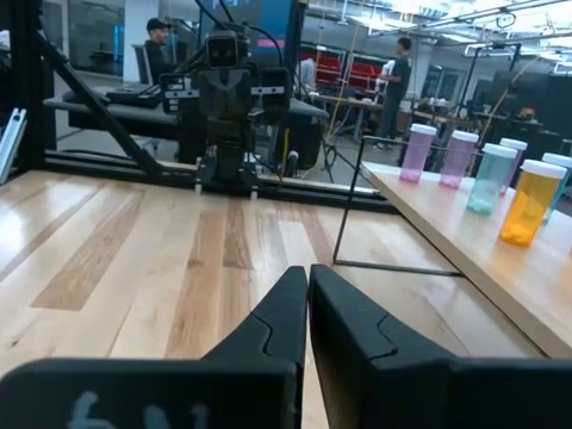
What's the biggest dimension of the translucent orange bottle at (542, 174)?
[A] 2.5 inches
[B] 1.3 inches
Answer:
A
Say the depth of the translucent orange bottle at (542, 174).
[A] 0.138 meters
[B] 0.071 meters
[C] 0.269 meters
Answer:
C
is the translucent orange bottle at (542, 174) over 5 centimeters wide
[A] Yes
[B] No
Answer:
B
